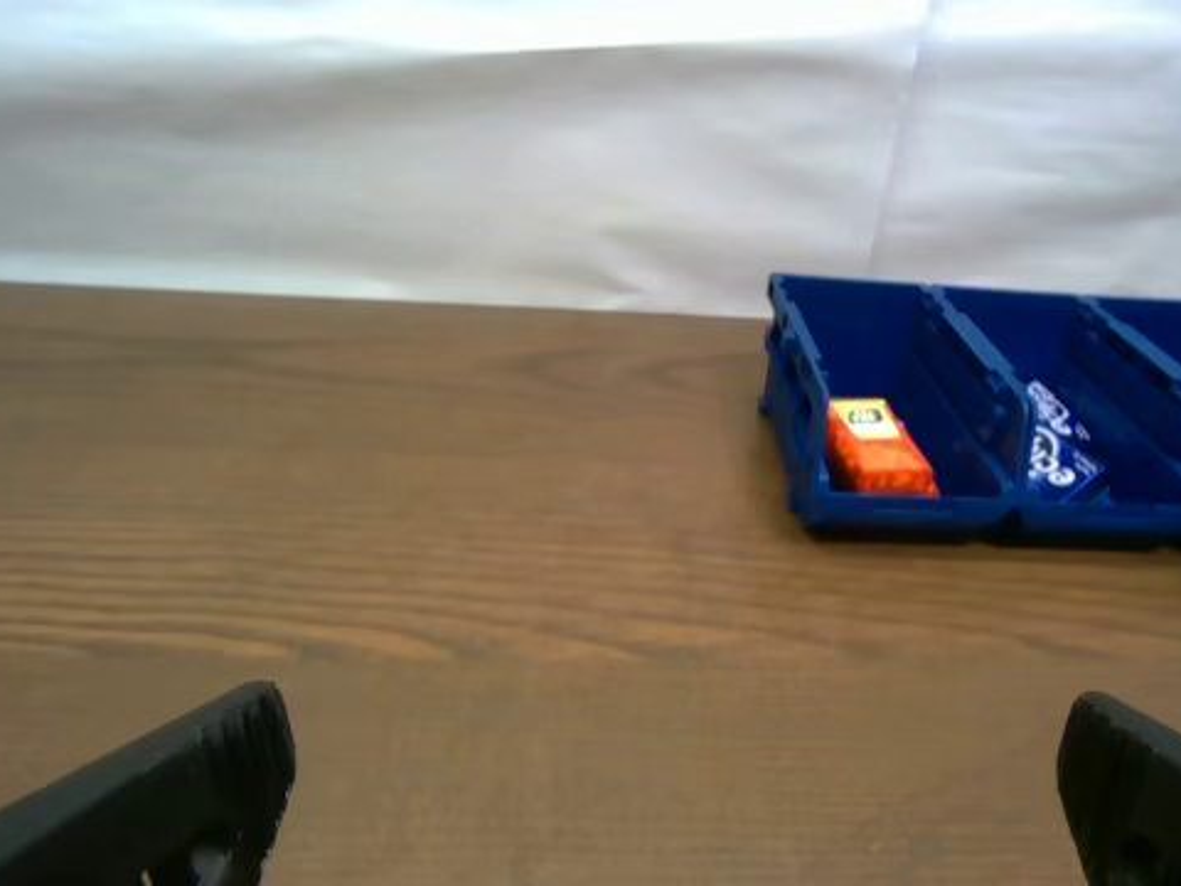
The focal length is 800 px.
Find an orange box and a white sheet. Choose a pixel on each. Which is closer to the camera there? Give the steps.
Orange box: at (882, 466), depth ≈ 37.7 cm
White sheet: at (525, 151), depth ≈ 54.6 cm
Depths: 37.7 < 54.6
Closer to the camera: orange box
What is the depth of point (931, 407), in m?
0.45
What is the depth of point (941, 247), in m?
0.60
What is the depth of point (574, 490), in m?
0.42
